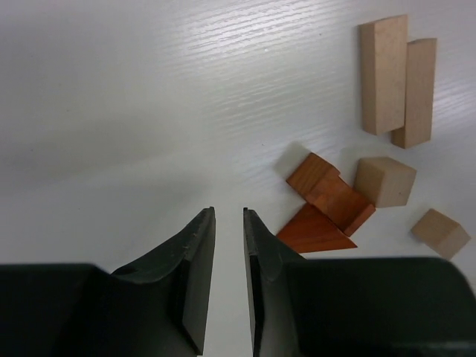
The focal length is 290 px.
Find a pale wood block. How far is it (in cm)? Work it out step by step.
Location: (384, 37)
Edge pixels: (383, 18), (383, 132)
Apparent size = 132 − 18 = 114 px
Physical size ≈ 7.5 cm
Distance = focal length × physical size ÷ apparent size = 290 × 7.5 ÷ 114 = 19.1 cm
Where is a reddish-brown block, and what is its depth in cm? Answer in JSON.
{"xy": [309, 232], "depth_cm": 22.0}
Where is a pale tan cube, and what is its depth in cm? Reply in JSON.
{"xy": [384, 180], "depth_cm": 21.0}
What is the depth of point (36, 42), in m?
0.147
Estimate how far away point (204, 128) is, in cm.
18.8
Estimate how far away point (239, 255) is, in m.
0.236
